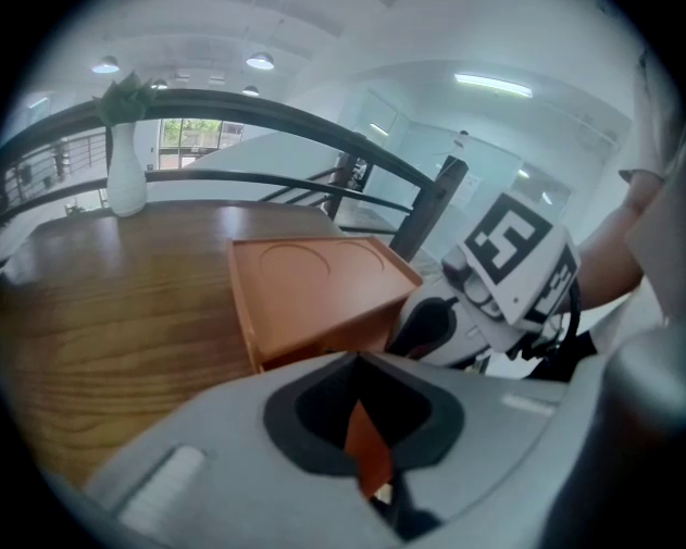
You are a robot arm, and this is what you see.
> Along the viewing direction, how far away is the spot at x=264, y=183? [millimetres] Number only.
503
> Of the two, the spot at x=368, y=281 and the spot at x=259, y=210, which one is farther back?
spot at x=259, y=210
> Report the depth value at the spot at x=443, y=315. [millimetres] Number only.
164
> So how far away from us is the spot at x=465, y=244 in this picture? [millimetres] Number only.
118
> Give me the depth of the spot at x=254, y=132. [millimetres] Number only.
4217
> What's the distance to the spot at x=464, y=337 from the camera position? [millimetres] Number only.
118
> Taking depth into account, what's the distance between the spot at x=254, y=132 and the spot at x=264, y=183? [millimetres] Number only.
6554
